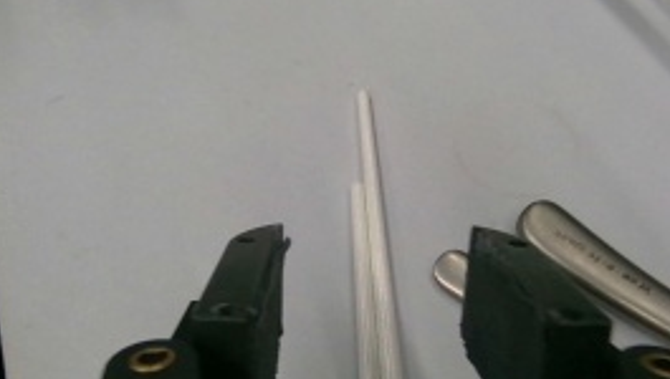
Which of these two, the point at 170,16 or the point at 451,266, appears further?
the point at 170,16

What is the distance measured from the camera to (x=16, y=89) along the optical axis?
20.6cm

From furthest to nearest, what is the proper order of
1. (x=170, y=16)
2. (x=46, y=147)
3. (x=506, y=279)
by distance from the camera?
(x=170, y=16), (x=46, y=147), (x=506, y=279)

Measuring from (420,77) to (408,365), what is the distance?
0.10m

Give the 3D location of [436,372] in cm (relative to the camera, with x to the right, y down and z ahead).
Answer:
(2.7, 4.9, 14.4)

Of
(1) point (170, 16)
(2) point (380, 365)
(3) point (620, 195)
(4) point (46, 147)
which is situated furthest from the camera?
(1) point (170, 16)

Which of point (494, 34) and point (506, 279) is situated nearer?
point (506, 279)

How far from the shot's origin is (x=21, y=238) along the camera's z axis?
173mm

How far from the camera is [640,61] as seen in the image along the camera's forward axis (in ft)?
0.64

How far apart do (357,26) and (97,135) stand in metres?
0.10

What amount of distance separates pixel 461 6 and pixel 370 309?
4.98 inches

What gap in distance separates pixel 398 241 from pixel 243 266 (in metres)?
0.09

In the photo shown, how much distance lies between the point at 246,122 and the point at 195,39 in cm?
4.7

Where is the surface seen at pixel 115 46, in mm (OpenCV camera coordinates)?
(-86, -55, 216)

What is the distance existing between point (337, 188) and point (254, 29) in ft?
0.26

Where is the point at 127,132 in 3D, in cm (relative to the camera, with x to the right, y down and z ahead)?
(-7.3, -2.0, 19.3)

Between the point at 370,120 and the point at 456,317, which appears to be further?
the point at 370,120

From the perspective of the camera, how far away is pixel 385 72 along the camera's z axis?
0.20m

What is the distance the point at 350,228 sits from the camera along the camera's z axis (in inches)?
6.64

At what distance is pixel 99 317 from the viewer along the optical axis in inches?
6.21

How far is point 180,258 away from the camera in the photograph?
0.17 metres

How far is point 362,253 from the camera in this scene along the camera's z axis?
16.4 centimetres

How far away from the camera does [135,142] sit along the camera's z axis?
190mm
